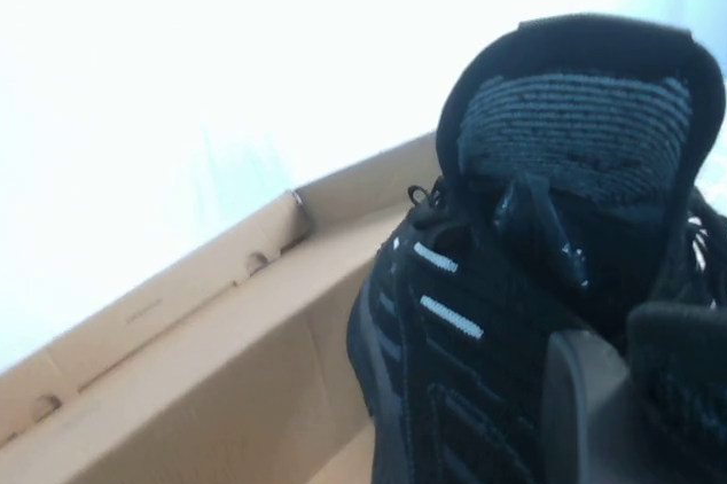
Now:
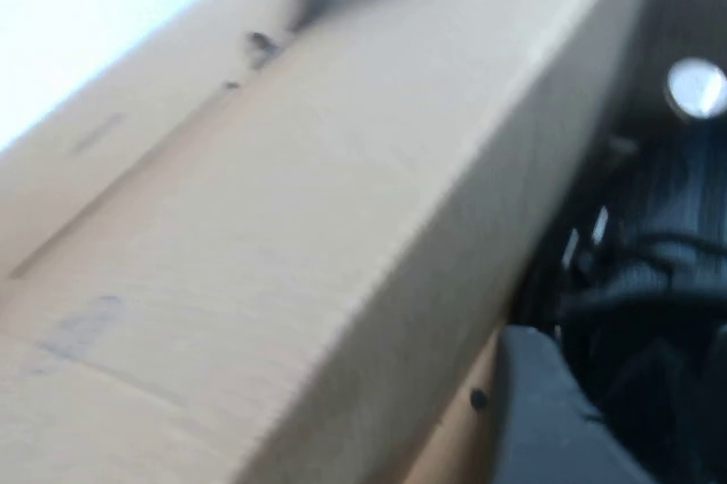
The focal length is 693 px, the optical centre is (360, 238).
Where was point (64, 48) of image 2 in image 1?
[132, 262]
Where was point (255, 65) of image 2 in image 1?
[251, 272]
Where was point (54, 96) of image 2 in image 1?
[122, 288]
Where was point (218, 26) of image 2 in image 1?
[229, 250]
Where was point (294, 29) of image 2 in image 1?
[281, 250]
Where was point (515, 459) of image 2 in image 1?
on the gripper
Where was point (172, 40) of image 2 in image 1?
[198, 258]
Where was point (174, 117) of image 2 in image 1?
[194, 302]
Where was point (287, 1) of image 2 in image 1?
[280, 234]
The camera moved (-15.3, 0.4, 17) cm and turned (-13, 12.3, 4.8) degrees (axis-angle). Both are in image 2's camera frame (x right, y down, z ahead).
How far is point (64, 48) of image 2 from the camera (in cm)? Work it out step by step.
Same point in image 1: (132, 262)
Lens distortion: small
With the camera's turn undone = (132, 262) rotated by (13, -12.3, -4.8) degrees = (-58, 125)
Disparity in x = -58 − 64 = -122 px
Pixels from centre = -58 − 360 = -418 px
Depth = (focal length × move right − pixels from centre × move ahead) / disparity = (693 × (-15.3) − (-418) × 17) / (-122) = (-10602.9 − (-7106)) / (-122) = -3496.9 / (-122) = 28.7 cm
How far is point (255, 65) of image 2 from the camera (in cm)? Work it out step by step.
Same point in image 1: (251, 272)
Lens distortion: small
With the camera's turn undone = (251, 272) rotated by (13, -12.3, -4.8) degrees = (84, 127)
Disparity in x = 84 − 255 = -171 px
Pixels from centre = 84 − 360 = -276 px
Depth = (focal length × move right − pixels from centre × move ahead) / disparity = (693 × (-15.3) − (-276) × 17) / (-171) = (-10602.9 − (-4692)) / (-171) = -5910.9 / (-171) = 34.6 cm
